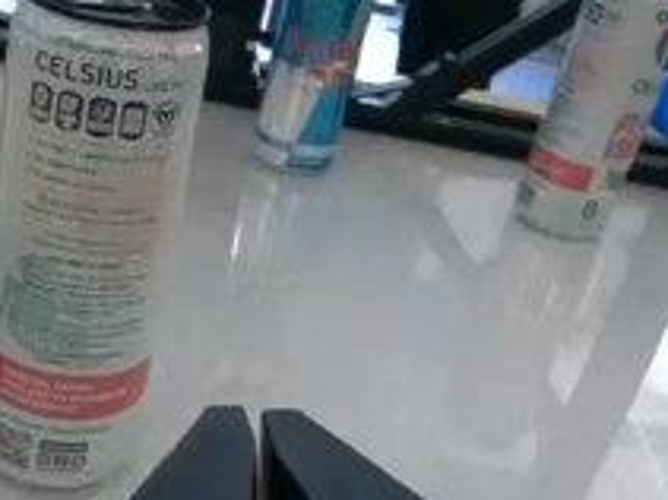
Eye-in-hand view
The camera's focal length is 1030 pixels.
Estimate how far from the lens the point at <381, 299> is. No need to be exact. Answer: Roughly 52 cm from the viewpoint.
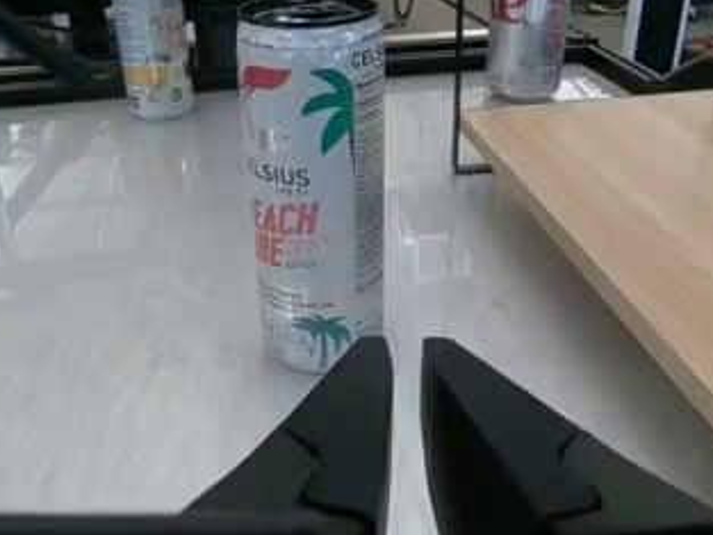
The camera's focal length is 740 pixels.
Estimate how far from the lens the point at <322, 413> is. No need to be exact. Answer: Roughly 8 cm from the viewpoint.
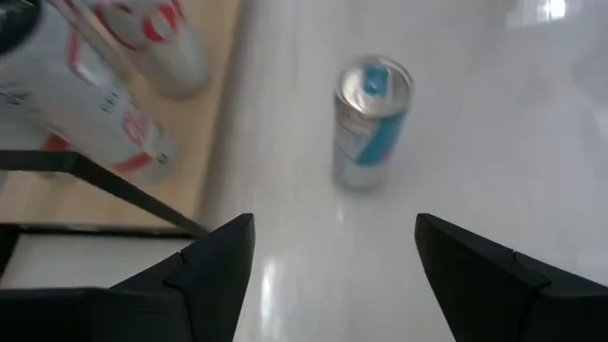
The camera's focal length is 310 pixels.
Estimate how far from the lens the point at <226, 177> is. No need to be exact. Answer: Roughly 34 cm from the viewpoint.
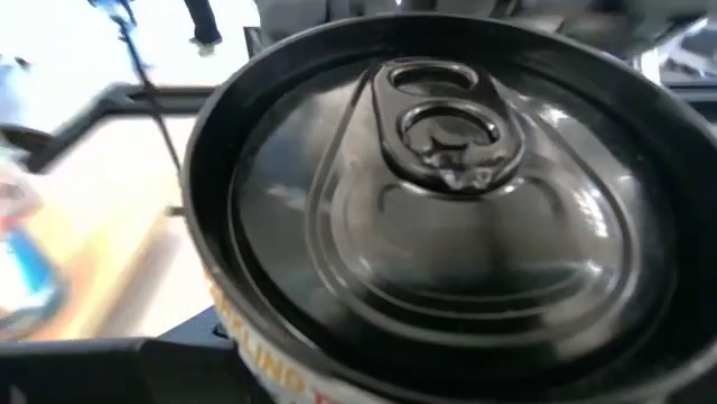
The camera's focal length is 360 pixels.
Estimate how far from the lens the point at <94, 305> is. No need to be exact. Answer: Roughly 23 cm from the viewpoint.
